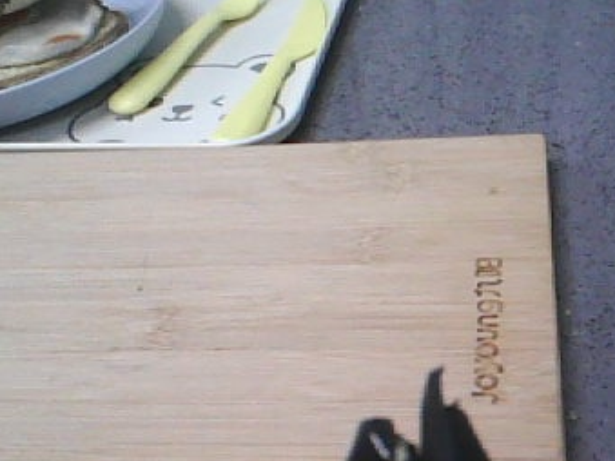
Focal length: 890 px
**What depth does the camera see pixel (20, 258) at? Tell me briefly.**
That's 38.1 centimeters.

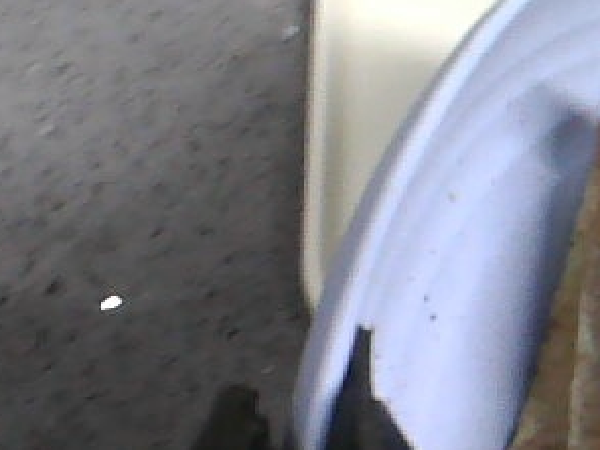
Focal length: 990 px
**What depth does the camera see pixel (234, 155) at? Tell me briefly.**
That's 30.0 centimeters.

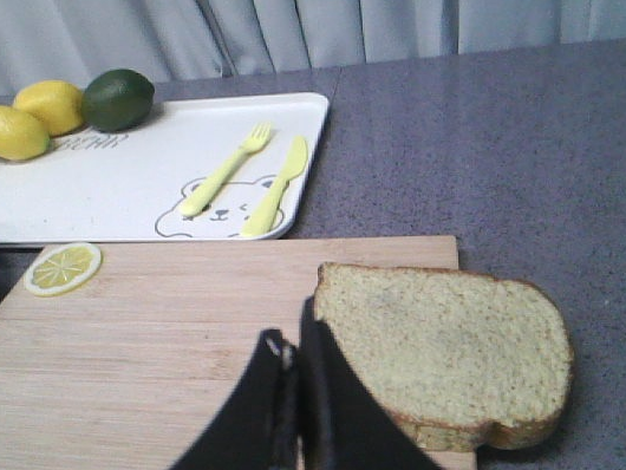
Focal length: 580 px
**What depth does the camera see pixel (59, 155) at? Tell me briefly.**
That's 63.9 centimeters.

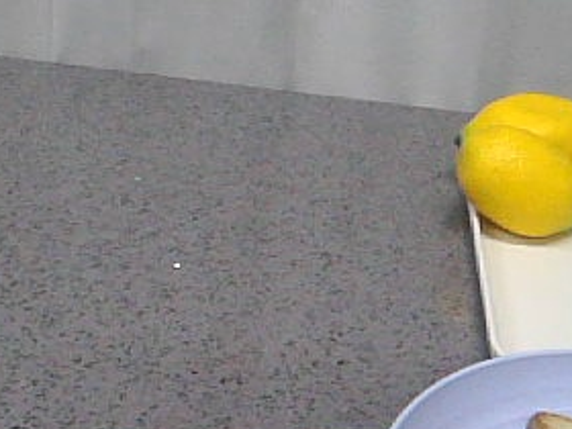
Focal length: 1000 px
**What depth does the camera see pixel (364, 170) at? Tell me briefly.**
That's 65.5 centimeters.

